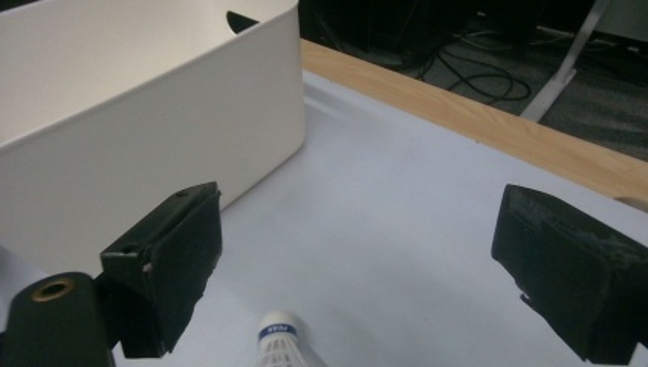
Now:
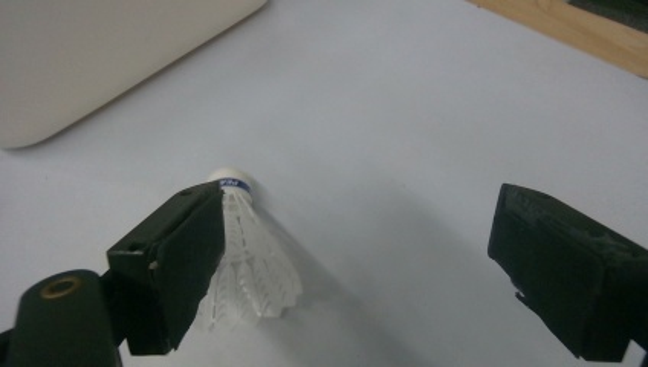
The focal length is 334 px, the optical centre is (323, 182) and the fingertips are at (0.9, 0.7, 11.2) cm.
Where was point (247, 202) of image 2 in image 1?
[294, 343]
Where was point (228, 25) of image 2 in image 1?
[269, 172]
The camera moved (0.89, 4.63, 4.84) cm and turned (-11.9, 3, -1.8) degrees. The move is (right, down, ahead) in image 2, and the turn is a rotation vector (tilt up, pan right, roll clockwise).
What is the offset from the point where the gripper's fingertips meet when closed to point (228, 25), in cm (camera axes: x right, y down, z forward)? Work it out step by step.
In image 1: (269, 172)
Lens distortion: small
With the camera's turn undone = (269, 172) rotated by (11.9, -3, 1.8) degrees = (250, 99)
Shift in y = 99 − 25 = 74 px
Pixels from centre = 99 − 182 = -83 px
Depth = (focal length × move down − pixels from centre × move ahead) / shift = (334 × 4.63 − (-83) × 4.84) / 74 = (1546.42 − (-401.72)) / 74 = 1948.14 / 74 = 26.3 cm
Right of the camera ≈ -7.6 cm
Down from the camera ≈ -12.6 cm
From the fingertips = (right, down, depth) − fingertips = (-7.6, -12.6, 26.3) − (0.9, 0.7, 11.2) = (-8.5, -13.3, 15.1) cm
Between the fingers? no
